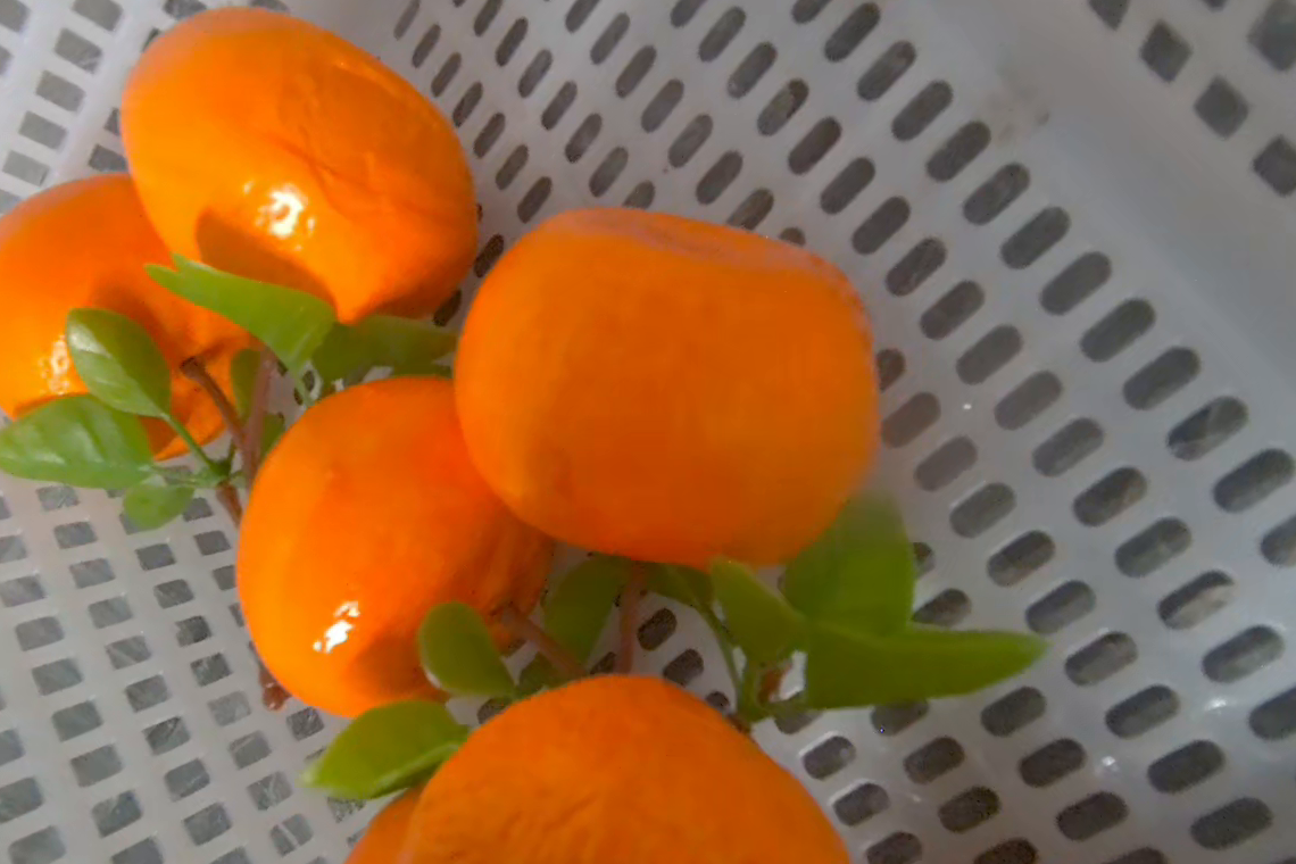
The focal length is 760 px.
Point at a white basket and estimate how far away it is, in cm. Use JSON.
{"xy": [1262, 142], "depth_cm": 9.8}
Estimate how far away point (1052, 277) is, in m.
0.125
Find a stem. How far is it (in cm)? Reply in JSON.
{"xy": [534, 636], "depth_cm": 13.2}
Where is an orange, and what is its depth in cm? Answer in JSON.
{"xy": [663, 356], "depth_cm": 9.6}
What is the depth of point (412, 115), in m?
0.136
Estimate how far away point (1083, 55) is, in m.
0.113
